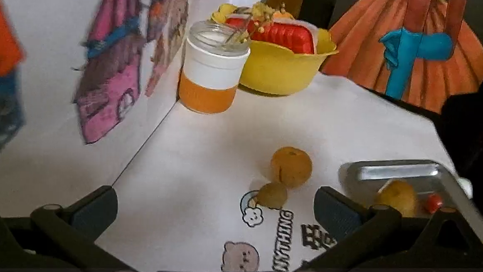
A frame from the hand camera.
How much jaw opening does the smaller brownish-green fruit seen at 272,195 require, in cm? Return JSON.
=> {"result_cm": 3.0}
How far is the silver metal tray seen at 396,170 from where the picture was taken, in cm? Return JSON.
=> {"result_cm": 36.7}
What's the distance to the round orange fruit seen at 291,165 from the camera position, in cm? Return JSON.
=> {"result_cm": 31.0}
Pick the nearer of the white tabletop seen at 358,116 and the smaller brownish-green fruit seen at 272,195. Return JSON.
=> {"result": "smaller brownish-green fruit"}
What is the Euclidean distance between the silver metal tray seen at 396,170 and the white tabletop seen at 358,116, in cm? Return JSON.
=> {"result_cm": 15.7}
